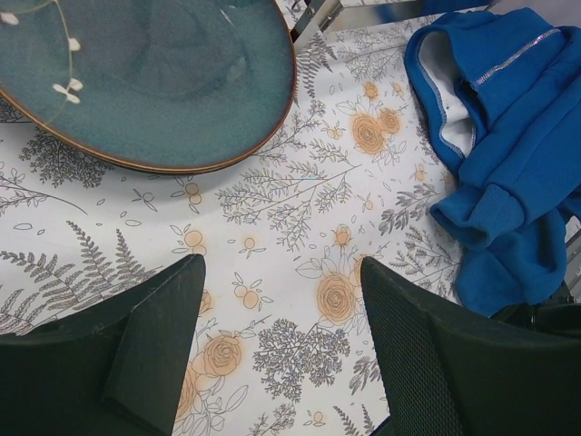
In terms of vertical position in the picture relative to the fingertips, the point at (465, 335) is further down.
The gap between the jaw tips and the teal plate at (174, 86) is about 17.0 centimeters.
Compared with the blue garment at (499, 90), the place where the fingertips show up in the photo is lower.
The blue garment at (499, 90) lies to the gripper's right.
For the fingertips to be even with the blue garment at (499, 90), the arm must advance 30.2 centimeters.
